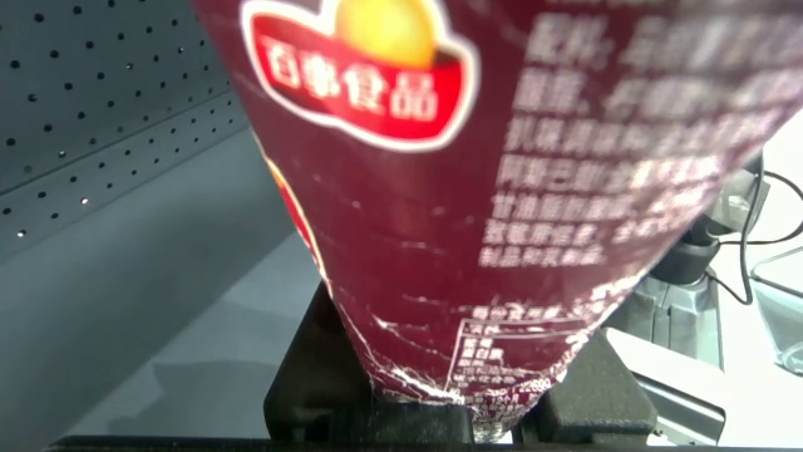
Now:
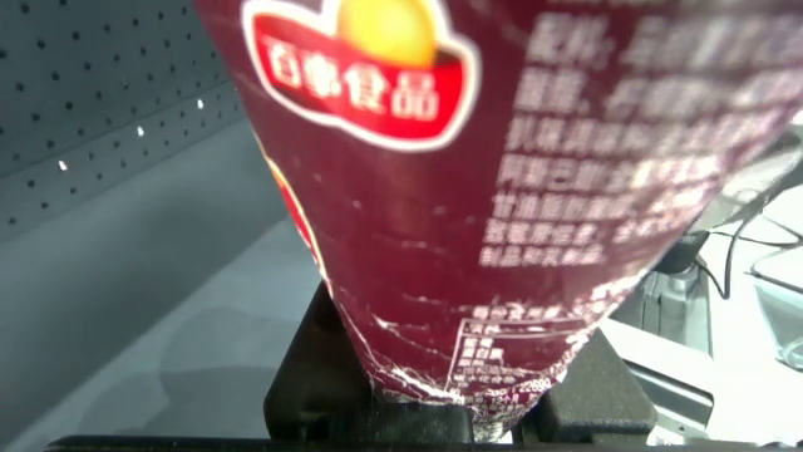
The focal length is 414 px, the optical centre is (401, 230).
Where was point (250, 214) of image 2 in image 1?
[261, 224]
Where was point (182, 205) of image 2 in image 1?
[193, 214]
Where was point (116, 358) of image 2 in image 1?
[128, 377]
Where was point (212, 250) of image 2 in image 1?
[224, 262]
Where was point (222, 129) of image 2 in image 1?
[232, 135]
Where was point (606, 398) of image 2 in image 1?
on the gripper
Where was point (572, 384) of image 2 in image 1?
on the gripper
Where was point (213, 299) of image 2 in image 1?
[226, 314]
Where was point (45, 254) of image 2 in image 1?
[55, 266]
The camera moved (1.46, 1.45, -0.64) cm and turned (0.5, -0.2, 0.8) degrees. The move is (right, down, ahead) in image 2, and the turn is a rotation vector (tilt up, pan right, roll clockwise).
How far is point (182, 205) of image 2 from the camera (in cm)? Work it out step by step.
In image 1: (193, 214)
Lens distortion: small
Corrected for the turn = (193, 214) rotated by (-0.5, 0.2, -0.8) degrees = (195, 221)
Parallax in y = 221 - 205 = 16 px
Pixels from centre = 221 - 230 = -9 px
Depth = (focal length * move down - pixels from centre * move ahead) / parallax = (414 * 1.45 - (-9) * (-0.64)) / 16 = (600.3 - 5.76) / 16 = 594.54 / 16 = 37.2 cm
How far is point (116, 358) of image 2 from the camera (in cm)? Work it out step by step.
In image 1: (128, 377)
Lens distortion: small
Corrected for the turn = (128, 377) rotated by (-0.5, 0.2, -0.8) degrees = (131, 385)
Parallax in y = 385 - 358 = 27 px
Pixels from centre = 385 - 230 = 155 px
Depth = (focal length * move down - pixels from centre * move ahead) / parallax = (414 * 1.45 - 155 * (-0.64)) / 27 = (600.3 - (-99.2)) / 27 = 699.5 / 27 = 25.9 cm
